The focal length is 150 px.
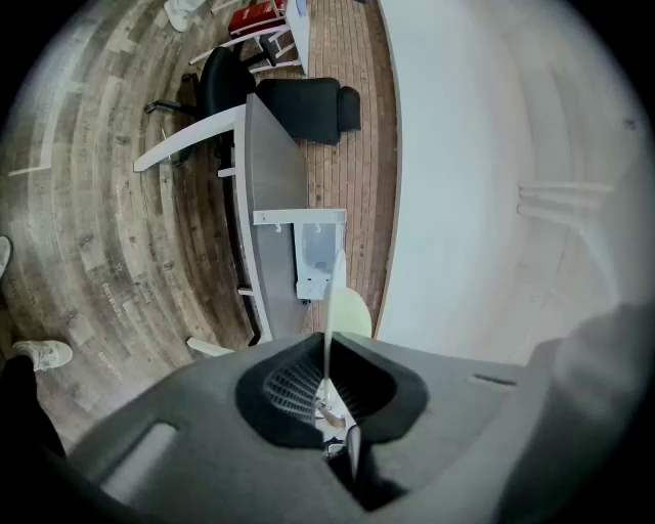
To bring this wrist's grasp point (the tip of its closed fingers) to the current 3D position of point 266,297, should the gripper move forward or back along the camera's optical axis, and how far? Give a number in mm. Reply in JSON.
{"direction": "forward", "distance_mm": 433}

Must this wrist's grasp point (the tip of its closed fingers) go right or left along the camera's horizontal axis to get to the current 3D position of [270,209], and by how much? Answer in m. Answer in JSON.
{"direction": "left", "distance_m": 0.218}

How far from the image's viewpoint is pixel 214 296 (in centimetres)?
115.0

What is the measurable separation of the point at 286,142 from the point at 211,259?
107.7 cm

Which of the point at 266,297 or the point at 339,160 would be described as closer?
the point at 266,297

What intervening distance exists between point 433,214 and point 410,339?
131.9 cm

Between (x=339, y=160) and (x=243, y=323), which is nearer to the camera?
(x=339, y=160)

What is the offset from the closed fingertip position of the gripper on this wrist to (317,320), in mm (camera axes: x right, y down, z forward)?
(-119, 609, 1509)

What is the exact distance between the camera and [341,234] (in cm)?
76.6

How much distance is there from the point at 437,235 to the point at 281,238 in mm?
1168

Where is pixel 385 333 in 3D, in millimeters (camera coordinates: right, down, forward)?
(596, 758, 1465)

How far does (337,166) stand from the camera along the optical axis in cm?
108.6

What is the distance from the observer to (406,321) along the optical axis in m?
1.402

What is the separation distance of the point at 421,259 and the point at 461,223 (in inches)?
18.35

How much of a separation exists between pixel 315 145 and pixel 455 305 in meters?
1.992

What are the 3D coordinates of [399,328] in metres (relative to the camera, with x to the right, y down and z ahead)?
(0.737, 0.698, 1.433)

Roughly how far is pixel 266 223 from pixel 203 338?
1259 millimetres

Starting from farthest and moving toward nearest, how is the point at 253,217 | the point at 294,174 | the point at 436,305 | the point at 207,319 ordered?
the point at 436,305, the point at 207,319, the point at 294,174, the point at 253,217

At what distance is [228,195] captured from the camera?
1.188 m

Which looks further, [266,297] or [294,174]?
[294,174]

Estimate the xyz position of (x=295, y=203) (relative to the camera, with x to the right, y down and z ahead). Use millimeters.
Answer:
(-185, -324, 834)

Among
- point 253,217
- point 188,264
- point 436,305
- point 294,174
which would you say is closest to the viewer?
point 253,217

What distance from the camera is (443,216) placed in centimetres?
102.8

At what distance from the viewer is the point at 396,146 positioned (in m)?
1.000

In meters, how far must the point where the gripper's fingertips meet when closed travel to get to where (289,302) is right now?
0.727

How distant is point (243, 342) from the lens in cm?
152.8

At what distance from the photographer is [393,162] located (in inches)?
41.08
